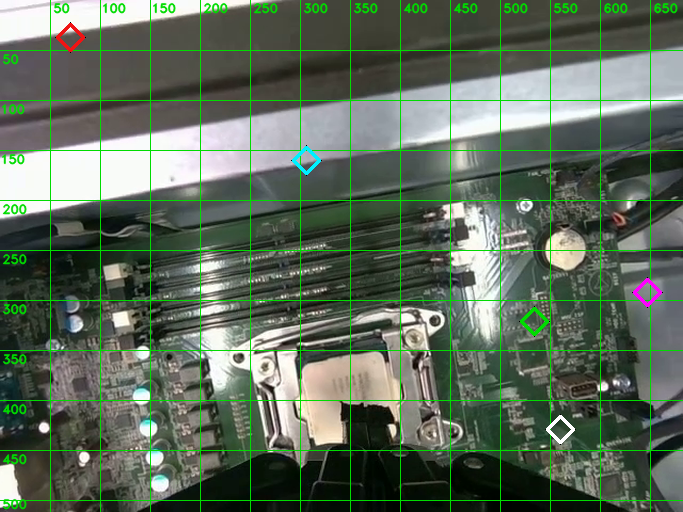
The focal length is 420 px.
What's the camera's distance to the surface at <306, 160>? 50mm
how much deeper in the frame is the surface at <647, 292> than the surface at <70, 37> 179mm
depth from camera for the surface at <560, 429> 212mm
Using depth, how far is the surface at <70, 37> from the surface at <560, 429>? 244mm
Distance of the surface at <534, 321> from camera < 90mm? no
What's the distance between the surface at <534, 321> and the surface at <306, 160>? 192mm
